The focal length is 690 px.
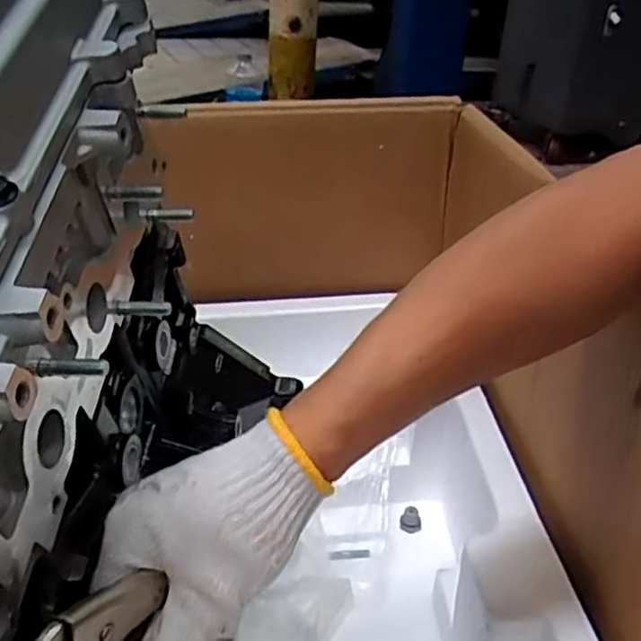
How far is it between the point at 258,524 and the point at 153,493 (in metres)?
0.05

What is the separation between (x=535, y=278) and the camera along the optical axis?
1.112 feet

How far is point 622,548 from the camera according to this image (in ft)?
1.42

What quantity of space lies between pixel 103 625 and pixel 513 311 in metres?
0.24

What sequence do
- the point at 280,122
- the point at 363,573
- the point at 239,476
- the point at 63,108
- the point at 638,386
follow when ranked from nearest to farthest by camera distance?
the point at 63,108 < the point at 239,476 < the point at 638,386 < the point at 363,573 < the point at 280,122

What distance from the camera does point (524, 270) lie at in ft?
1.11

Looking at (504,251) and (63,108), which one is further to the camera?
(504,251)

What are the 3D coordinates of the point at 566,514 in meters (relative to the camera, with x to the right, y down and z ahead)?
(0.184, 0.146, 0.514)

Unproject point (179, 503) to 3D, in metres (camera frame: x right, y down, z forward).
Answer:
(-0.066, 0.086, 0.322)

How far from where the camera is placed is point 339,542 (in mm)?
746

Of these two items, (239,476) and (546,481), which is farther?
(546,481)

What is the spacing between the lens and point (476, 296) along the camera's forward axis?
340 mm

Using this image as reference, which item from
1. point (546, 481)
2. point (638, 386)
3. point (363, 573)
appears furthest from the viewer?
point (363, 573)

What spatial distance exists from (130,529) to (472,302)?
197 millimetres

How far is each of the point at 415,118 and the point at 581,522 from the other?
0.47 m

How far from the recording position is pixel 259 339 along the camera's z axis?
2.831ft

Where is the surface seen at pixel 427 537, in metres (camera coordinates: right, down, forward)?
(0.118, 0.238, 0.752)

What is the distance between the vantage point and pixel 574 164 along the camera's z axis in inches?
86.21

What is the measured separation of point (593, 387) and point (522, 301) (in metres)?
0.16

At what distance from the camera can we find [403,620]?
2.198 feet

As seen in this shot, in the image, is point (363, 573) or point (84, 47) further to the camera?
point (363, 573)

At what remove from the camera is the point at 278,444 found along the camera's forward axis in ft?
1.12

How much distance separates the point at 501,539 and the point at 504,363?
0.22 m
